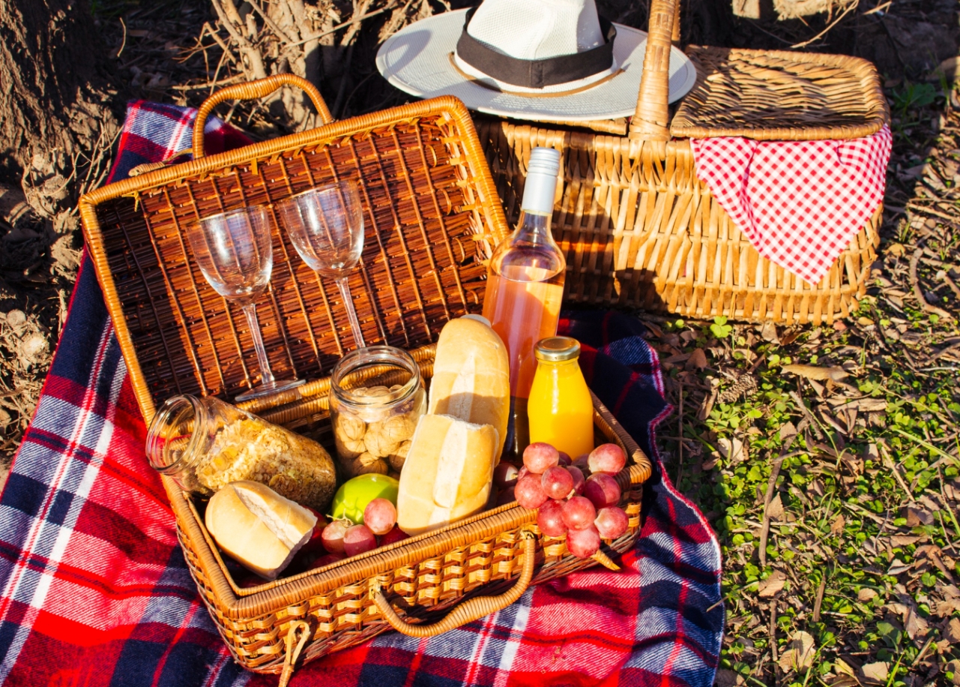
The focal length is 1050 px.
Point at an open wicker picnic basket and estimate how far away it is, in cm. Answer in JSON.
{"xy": [306, 339], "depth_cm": 101.8}
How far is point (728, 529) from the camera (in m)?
1.033
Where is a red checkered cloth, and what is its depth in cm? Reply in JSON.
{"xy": [796, 193], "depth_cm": 109.9}
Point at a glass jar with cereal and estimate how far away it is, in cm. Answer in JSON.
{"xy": [237, 451], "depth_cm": 86.8}
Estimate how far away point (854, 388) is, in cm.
116.3
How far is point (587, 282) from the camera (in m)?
1.216
